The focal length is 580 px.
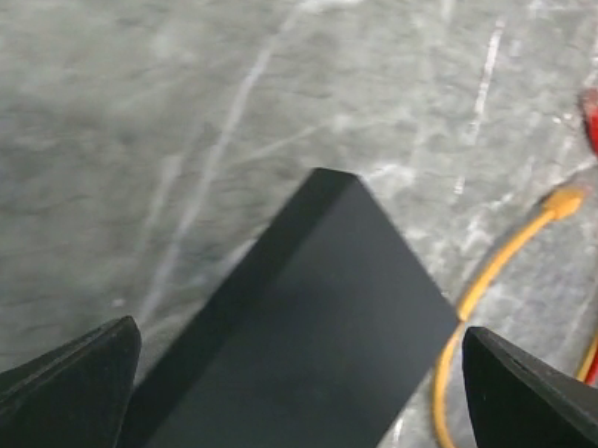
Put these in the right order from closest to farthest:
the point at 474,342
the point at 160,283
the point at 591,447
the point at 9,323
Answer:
the point at 591,447 → the point at 474,342 → the point at 9,323 → the point at 160,283

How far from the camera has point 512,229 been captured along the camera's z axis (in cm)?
31.3

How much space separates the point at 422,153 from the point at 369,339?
89mm

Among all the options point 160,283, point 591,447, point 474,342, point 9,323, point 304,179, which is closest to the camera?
point 591,447

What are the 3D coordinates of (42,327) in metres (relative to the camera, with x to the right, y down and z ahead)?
(-0.078, 0.032, 0.177)

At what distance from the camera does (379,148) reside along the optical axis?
0.245 meters

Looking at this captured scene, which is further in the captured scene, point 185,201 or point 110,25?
point 185,201

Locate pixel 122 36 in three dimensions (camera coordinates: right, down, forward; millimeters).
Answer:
(-52, -55, 177)

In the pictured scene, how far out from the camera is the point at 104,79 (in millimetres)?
176

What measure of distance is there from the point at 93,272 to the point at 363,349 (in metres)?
0.104

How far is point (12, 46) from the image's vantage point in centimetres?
16.1

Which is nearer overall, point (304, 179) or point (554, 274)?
point (304, 179)

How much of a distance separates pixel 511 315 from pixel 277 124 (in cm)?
19.6

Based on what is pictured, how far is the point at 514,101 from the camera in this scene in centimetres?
29.3

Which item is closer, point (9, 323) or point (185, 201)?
point (9, 323)

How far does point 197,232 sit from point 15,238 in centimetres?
5.7

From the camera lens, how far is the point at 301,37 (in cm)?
21.3

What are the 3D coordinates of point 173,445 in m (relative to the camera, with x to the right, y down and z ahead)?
(-0.040, 0.071, 0.181)

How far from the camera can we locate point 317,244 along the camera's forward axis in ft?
0.660

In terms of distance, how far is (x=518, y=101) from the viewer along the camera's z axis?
294 mm

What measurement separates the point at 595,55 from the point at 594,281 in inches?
5.84

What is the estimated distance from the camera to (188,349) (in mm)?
195

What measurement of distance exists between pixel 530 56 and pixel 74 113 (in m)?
0.225
